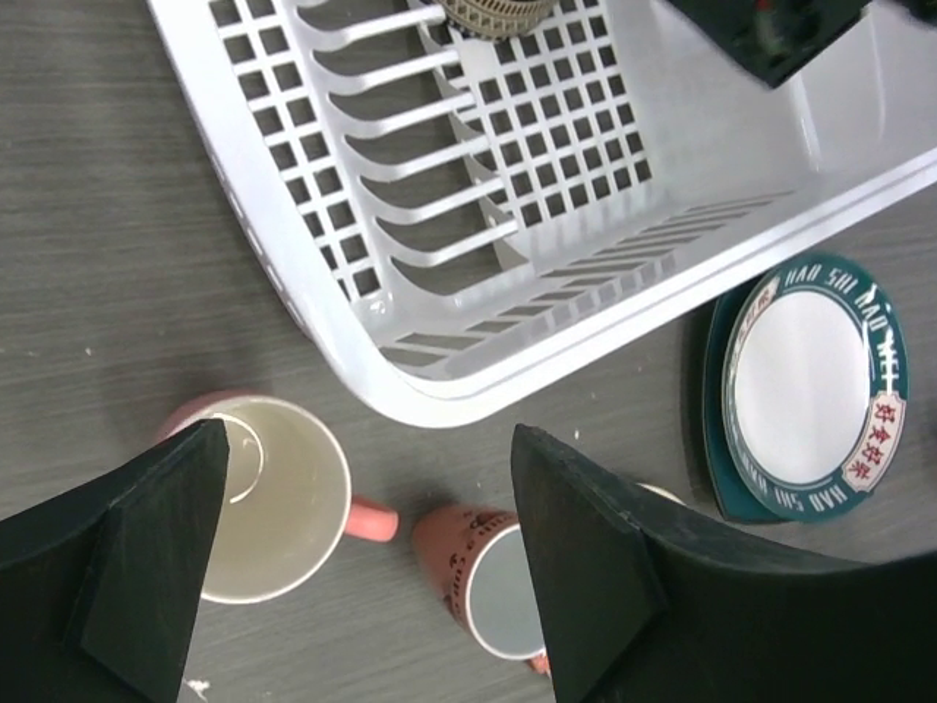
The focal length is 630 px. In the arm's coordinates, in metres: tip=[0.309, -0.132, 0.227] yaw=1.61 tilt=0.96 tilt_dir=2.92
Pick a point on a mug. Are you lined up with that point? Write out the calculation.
Mug: at (293, 508)
Where the gripper would land if it went straight down: (271, 410)
Gap right in the image ~ 0.021 m
Gap up in the image ~ -0.049 m
Image right, in the arm's axes = (cos(yaw), sin(yaw)) = (cos(1.61), sin(1.61)) = (-0.039, 0.999)
Image up, in the arm's axes = (-sin(yaw), cos(yaw)) = (-0.999, -0.039)
Move = gap right * image right + gap up * image up = 0.021 * (-0.039, 0.999) + (-0.049) * (-0.999, -0.039) = (0.048, 0.023) m
Goal = tip + move = (0.309, -0.132) + (0.048, 0.023) = (0.357, -0.109) m
Distance to move = sqrt(0.048**2 + 0.023**2) = 0.053 m
Lined up (within 0.02 m)? 0.053 >= 0.02, so no
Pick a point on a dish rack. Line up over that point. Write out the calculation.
Dish rack: at (508, 196)
Where the gripper would land if it went straight down: (271, 410)
Gap right in the image ~ 0.164 m
Gap up in the image ~ 0.127 m
Image right, in the arm's axes = (cos(yaw), sin(yaw)) = (cos(1.61), sin(1.61)) = (-0.039, 0.999)
Image up, in the arm's axes = (-sin(yaw), cos(yaw)) = (-0.999, -0.039)
Move = gap right * image right + gap up * image up = 0.164 * (-0.039, 0.999) + 0.127 * (-0.999, -0.039) = (-0.133, 0.159) m
Goal = tip + move = (0.309, -0.132) + (-0.133, 0.159) = (0.176, 0.027) m
Distance to move = sqrt((-0.133)**2 + 0.159**2) = 0.207 m
Lined up already (within 0.02 m)? 0.207 >= 0.02, so no
